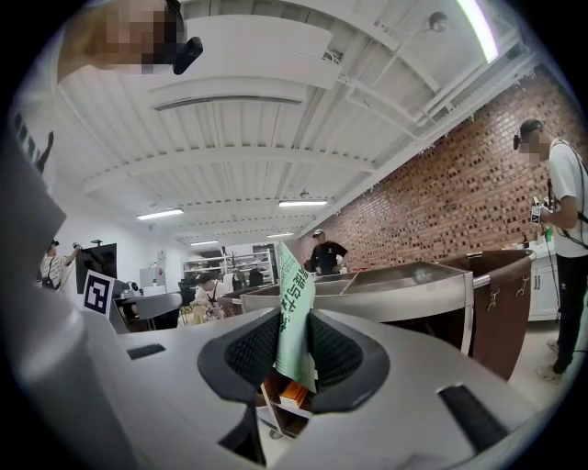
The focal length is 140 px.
The spot at (237,207) is how far from the camera?
Answer: approximately 333 centimeters
Quick one: depth of the spot at (403,236)?
Answer: approximately 215 centimeters
Assess if the spot at (366,194) is at a larger distance from the camera than the spot at (258,165).
Answer: yes
Answer this for the image: the spot at (376,248) closer to the camera than the spot at (362,311)?
Answer: no
What distance separates the spot at (316,173) from the camera?
Answer: approximately 279 centimeters
Not the pixel distance, the real one: how far is the spot at (403,236) from the spot at (376,248)?
Answer: approximately 74 centimeters
